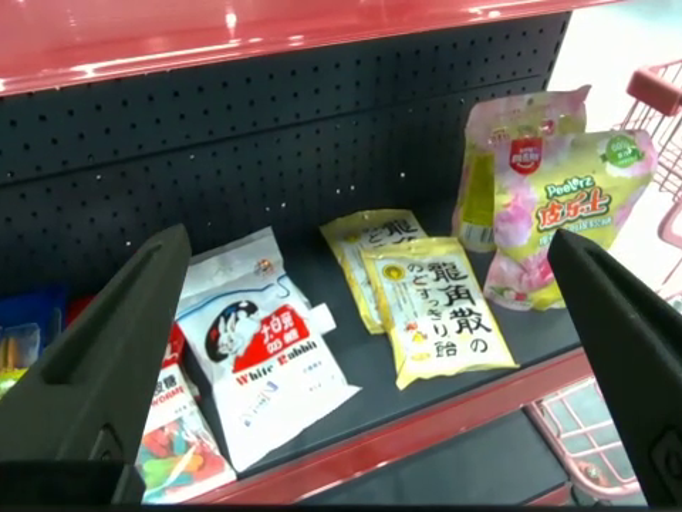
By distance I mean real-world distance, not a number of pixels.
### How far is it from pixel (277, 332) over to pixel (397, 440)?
approx. 16.5 cm

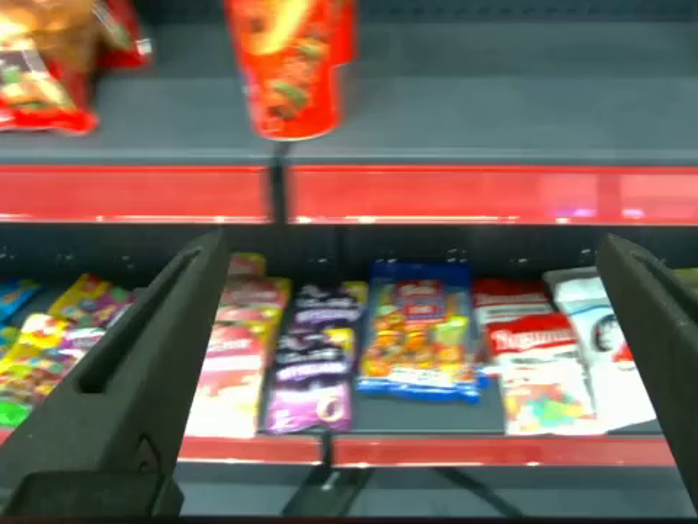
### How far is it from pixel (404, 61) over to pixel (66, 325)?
approx. 64.0 cm

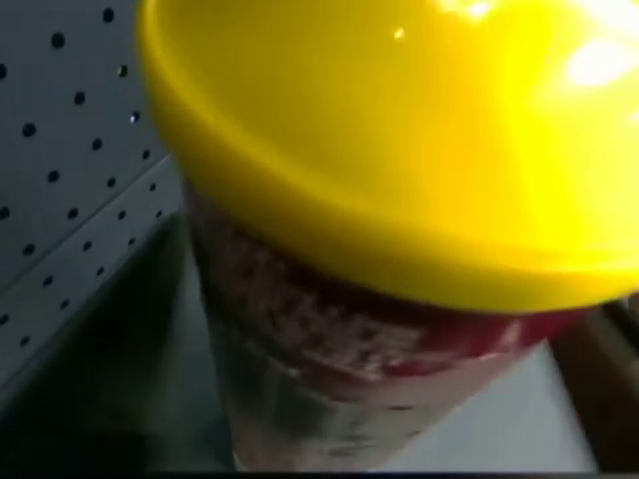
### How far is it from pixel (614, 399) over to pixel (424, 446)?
approx. 15.8 cm

